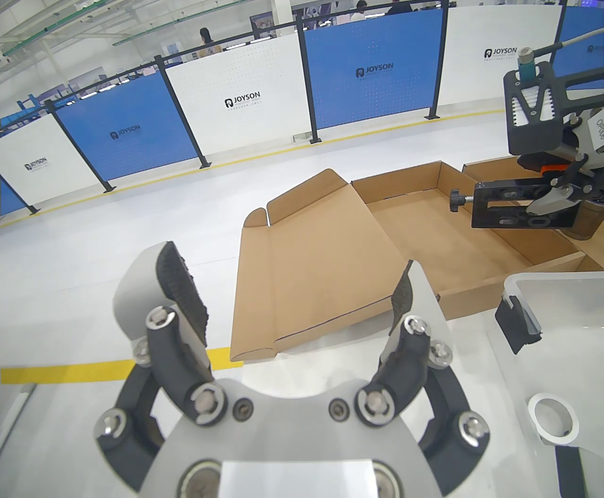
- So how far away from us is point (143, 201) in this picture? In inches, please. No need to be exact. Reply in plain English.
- The estimated depth of point (143, 201) from the camera is 91 inches.
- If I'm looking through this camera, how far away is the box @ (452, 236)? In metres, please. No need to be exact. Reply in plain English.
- The box @ (452, 236) is at a depth of 0.40 metres.
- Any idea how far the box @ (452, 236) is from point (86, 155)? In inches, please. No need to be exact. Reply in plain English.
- The segment joining the box @ (452, 236) and point (86, 155) has a length of 146 inches.
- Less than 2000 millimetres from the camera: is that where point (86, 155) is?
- nope
